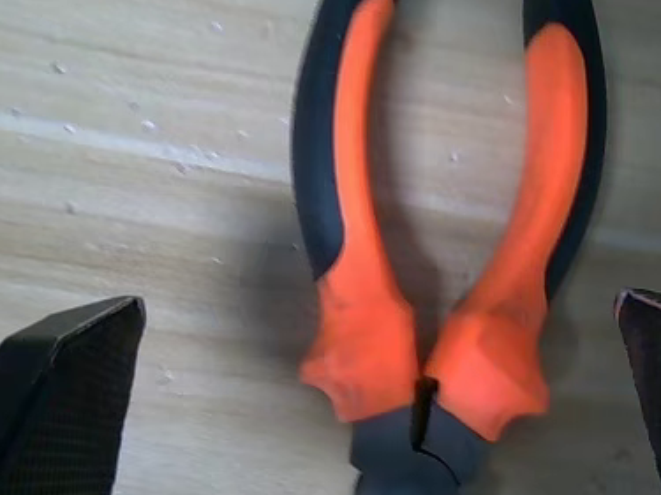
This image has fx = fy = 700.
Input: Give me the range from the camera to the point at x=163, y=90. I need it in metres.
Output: approximately 0.14 meters
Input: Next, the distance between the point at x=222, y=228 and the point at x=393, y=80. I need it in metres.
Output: approximately 0.05 meters
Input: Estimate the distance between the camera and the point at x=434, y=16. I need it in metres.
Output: approximately 0.15 meters
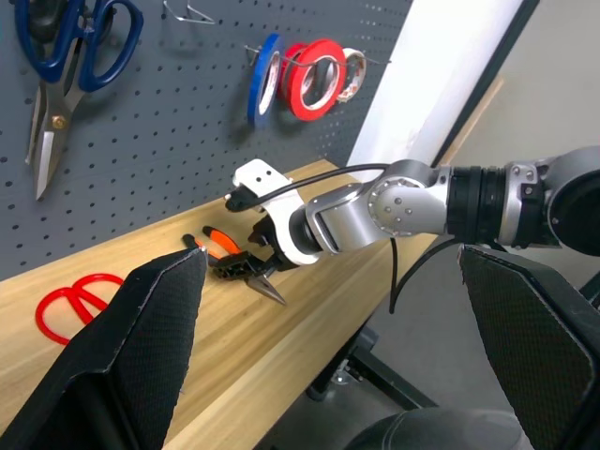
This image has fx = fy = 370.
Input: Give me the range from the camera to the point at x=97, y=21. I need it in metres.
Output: approximately 0.25 meters
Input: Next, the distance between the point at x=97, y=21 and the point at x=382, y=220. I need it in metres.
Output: approximately 0.26 meters
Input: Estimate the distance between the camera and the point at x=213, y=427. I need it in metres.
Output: approximately 0.32 meters
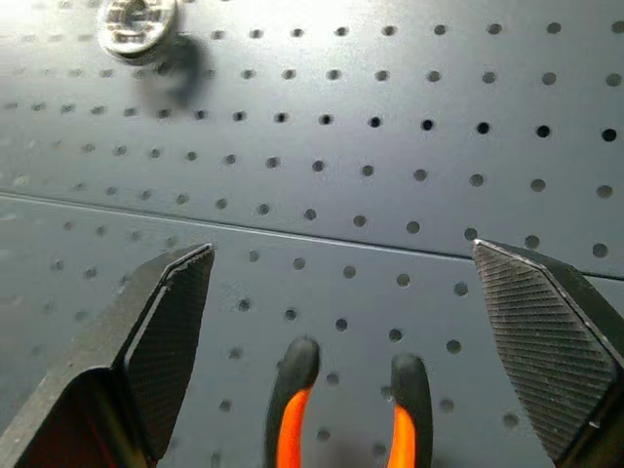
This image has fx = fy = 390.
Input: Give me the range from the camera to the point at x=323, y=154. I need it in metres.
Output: approximately 0.20 meters
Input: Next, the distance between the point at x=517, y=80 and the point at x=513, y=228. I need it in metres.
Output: approximately 0.07 meters
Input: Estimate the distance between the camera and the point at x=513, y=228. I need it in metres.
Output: approximately 0.17 meters
